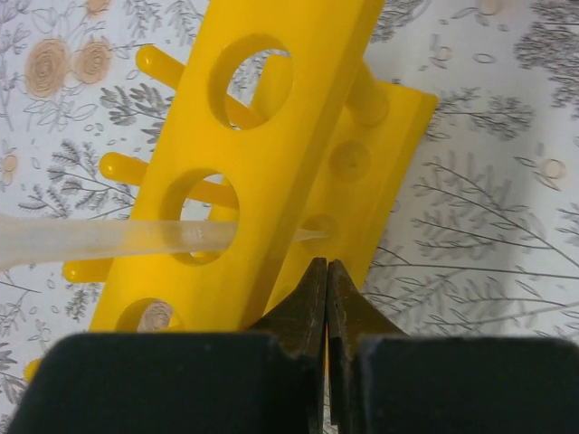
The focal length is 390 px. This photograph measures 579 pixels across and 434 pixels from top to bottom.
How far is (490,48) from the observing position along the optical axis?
15.0cm

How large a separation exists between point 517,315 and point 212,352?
0.141 metres

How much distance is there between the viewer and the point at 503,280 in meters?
0.140

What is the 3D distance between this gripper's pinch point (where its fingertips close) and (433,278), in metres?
0.043

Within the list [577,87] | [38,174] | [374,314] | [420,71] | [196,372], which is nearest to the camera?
[196,372]

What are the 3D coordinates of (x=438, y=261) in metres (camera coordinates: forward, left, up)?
(0.151, -0.060, -0.018)

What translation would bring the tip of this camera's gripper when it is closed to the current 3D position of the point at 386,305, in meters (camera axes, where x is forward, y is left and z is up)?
(0.010, -0.025, -0.017)

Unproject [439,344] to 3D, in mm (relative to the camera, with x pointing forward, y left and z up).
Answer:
(32, -13, -11)

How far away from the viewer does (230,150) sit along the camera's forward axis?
100 millimetres

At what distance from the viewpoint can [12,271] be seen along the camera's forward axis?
0.259m

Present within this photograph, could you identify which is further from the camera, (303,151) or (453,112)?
(453,112)

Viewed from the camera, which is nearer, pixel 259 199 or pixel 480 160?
pixel 259 199

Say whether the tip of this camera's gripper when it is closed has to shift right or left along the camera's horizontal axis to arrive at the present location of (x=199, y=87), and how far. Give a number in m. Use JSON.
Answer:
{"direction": "left", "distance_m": 0.038}

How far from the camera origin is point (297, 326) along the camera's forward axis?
82 mm

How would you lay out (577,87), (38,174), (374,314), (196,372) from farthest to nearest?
(38,174) → (577,87) → (374,314) → (196,372)

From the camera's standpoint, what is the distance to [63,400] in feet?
0.105

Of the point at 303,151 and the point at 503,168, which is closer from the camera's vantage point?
the point at 303,151

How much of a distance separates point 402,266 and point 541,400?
132mm

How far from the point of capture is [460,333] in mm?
145

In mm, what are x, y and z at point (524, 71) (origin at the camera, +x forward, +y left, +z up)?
(144, -92, 57)

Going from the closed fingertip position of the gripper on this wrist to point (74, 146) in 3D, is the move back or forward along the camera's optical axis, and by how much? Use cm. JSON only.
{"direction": "forward", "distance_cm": 9.8}

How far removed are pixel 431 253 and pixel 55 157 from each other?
22.8 cm

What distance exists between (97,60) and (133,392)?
260 mm

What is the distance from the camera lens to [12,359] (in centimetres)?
25.1

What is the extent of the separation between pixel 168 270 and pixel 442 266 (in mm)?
103

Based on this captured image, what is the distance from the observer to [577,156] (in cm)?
13.3
